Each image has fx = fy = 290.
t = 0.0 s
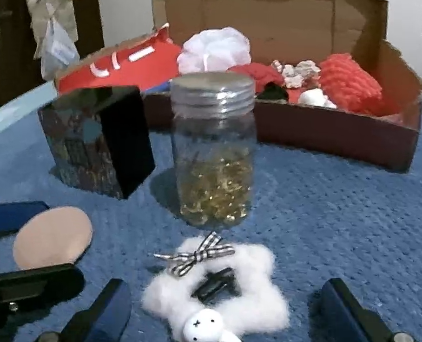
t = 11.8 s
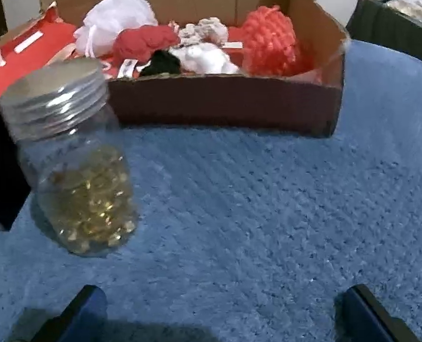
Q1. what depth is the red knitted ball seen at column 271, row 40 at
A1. about 8.3 inches

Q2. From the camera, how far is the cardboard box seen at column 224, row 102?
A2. about 6.5 inches

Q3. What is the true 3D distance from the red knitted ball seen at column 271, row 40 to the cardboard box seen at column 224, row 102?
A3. about 3.5 inches

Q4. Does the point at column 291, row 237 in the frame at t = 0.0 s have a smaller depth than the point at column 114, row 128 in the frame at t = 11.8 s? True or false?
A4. false

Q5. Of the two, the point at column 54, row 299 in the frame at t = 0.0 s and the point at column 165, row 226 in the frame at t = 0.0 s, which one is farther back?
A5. the point at column 165, row 226 in the frame at t = 0.0 s

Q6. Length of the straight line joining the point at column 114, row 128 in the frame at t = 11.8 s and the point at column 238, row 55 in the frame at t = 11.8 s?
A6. about 8.7 inches

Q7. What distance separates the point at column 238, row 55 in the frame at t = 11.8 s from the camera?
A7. about 11.3 inches

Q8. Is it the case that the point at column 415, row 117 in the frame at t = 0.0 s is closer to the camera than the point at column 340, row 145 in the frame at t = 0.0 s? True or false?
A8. true

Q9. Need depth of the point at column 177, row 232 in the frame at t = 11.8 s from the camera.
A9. about 5.0 inches

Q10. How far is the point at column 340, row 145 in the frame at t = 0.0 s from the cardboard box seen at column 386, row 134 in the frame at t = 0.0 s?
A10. about 1.4 inches

